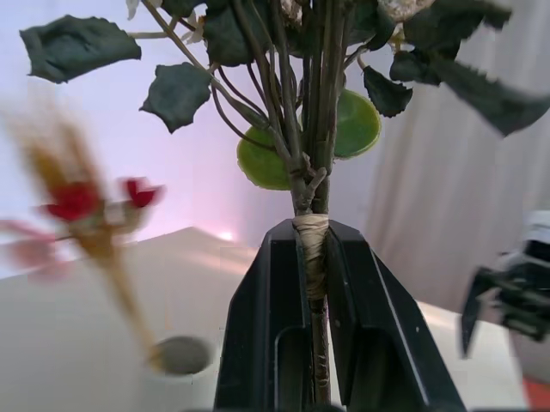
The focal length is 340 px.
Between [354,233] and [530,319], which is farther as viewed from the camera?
[530,319]

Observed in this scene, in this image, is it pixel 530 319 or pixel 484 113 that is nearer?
pixel 484 113

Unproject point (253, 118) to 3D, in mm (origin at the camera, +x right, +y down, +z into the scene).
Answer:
(-7, -30, 115)

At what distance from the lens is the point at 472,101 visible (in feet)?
0.319

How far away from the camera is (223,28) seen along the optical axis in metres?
0.098

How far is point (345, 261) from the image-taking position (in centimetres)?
7.5

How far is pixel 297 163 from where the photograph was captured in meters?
0.097

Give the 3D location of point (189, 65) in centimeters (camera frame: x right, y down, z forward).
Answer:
(-2.7, -4.6, 10.9)

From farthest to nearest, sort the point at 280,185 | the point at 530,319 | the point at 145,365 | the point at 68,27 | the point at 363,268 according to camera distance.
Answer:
the point at 530,319
the point at 145,365
the point at 280,185
the point at 68,27
the point at 363,268

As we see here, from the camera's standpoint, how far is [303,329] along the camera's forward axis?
6.1 centimetres

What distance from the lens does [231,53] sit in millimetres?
102

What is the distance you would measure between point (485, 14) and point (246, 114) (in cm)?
7.9

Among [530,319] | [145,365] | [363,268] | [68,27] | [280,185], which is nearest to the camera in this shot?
[363,268]

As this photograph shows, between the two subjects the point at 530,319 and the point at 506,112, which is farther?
the point at 530,319

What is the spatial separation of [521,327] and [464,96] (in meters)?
0.301

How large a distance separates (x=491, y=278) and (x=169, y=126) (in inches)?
12.45

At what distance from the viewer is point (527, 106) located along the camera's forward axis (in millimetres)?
88

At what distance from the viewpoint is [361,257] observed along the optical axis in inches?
2.99

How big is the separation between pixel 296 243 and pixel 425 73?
0.253 ft

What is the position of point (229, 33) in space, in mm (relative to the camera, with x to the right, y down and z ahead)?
(-13, -51, 98)

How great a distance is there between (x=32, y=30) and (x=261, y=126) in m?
0.068

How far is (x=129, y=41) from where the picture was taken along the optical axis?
0.332 ft
